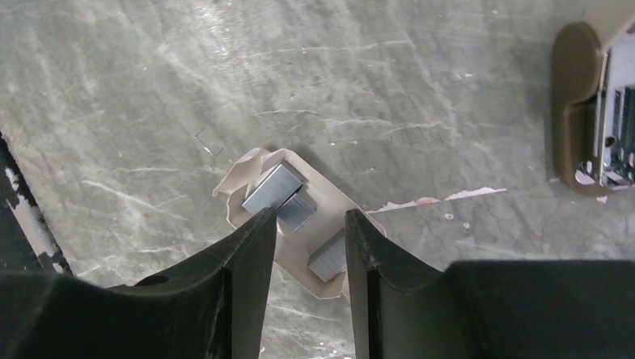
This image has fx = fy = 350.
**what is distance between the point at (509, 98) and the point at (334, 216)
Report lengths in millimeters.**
I'd say 85 mm.

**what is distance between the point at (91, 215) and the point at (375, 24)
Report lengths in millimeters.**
I'd say 160 mm.

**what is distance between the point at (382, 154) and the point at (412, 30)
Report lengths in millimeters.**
I'd say 49 mm.

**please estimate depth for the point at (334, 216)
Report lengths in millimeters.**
Roughly 156 mm.

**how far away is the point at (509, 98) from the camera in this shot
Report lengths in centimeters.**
13.2 cm, roughly.

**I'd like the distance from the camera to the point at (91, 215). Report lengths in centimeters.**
The depth is 17.5 cm.

